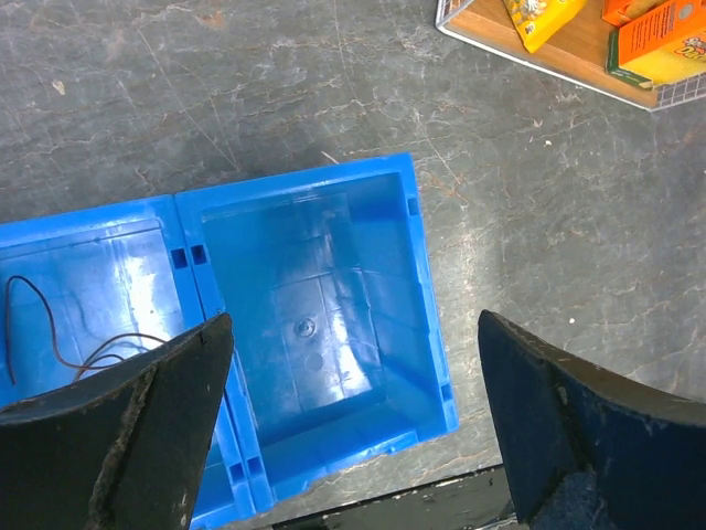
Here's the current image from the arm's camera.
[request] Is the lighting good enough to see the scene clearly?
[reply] Yes, the scene is well lit, with some bright glare reflecting off shiny surfaces.
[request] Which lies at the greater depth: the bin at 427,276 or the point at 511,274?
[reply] point at 511,274
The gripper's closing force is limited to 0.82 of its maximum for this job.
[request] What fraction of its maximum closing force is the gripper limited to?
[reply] The gripper is limited to 0.82 of its maximum closing force.
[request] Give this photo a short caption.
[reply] Blue bins beneath a robot gripper
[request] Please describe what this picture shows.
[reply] Two dark gripper fingers are held above two blue plastic bins on a scratched grey surface, one bin empty and the other holding a thin dark cable, with a wire-edged basket of yellow and orange packages at the top right.
